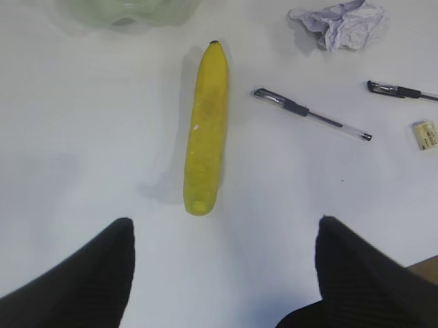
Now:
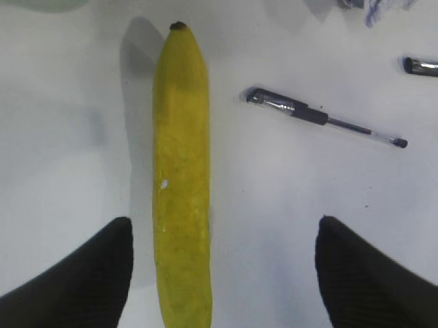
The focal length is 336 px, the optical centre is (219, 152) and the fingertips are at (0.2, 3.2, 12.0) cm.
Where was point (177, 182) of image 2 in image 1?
[203, 126]
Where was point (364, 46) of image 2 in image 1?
[336, 72]
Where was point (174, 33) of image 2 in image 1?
[211, 45]
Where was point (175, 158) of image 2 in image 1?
[204, 112]
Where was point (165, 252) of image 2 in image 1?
[191, 164]
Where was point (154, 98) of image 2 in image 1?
[196, 80]
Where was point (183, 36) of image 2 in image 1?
[215, 47]
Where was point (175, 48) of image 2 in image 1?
[211, 52]
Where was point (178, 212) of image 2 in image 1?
[202, 143]
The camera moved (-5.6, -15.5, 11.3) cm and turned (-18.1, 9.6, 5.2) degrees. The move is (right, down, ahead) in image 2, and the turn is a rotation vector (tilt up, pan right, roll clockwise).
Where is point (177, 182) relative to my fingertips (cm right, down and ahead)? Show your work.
Match in image 1: (203, 126)
Lens distortion: small
Corrected for the turn = (203, 126) rotated by (18.1, -9.6, -5.2) degrees = (134, 15)
Disparity in y = 15 - 182 = -167 px
Pixels from centre = 15 - 152 = -137 px
Depth = (focal length * move down - pixels from centre * move ahead) / disparity = (336 * (-15.5) - (-137) * 11.3) / (-167) = (-5208 - (-1548.1)) / (-167) = -3659.9 / (-167) = 21.9 cm
Right of the camera = (x - centre x) * depth / focal length = (177 - 219) * 21.9 / 336 = -2.7 cm
Down from the camera = (y - centre y) * depth / focal length = (182 - 152) * 21.9 / 336 = 2.0 cm
From the fingertips = (right, down, depth) - fingertips = (-2.7, 2.0, 21.9) - (0.2, 3.2, 12.0) = (-2.9, -1.2, 9.9) cm
Would the fingertips close on that exact spot? no
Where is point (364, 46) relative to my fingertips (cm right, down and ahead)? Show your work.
Match in image 1: (336, 72)
Lens distortion: small
Corrected for the turn = (336, 72) rotated by (18.1, -9.6, -5.2) degrees = (274, -56)
Disparity in y = -56 - 46 = -102 px
Pixels from centre = -56 - 152 = -208 px
Depth = (focal length * move down - pixels from centre * move ahead) / disparity = (336 * (-15.5) - (-208) * 11.3) / (-102) = (-5208 - (-2350.4)) / (-102) = -2857.6 / (-102) = 28.0 cm
Right of the camera ~ 12.0 cm
Down from the camera ~ -8.7 cm
From the fingertips = (right, down, depth) - fingertips = (12.0, -8.7, 28.0) - (0.2, 3.2, 12.0) = (11.8, -11.9, 16.0) cm
Would the fingertips close on that exact spot? no
